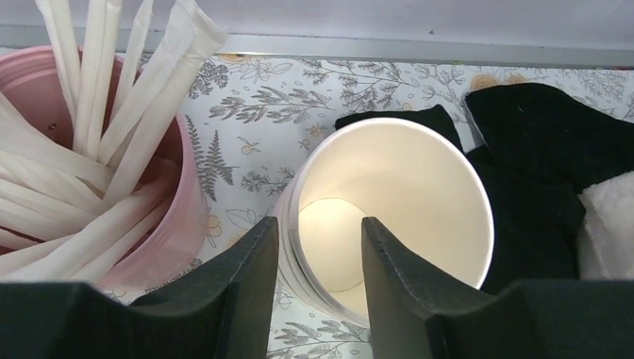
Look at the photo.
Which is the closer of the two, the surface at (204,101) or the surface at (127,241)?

The surface at (127,241)

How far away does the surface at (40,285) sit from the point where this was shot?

Roughly 3.6 centimeters

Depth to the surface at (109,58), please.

Roughly 17.6 centimeters

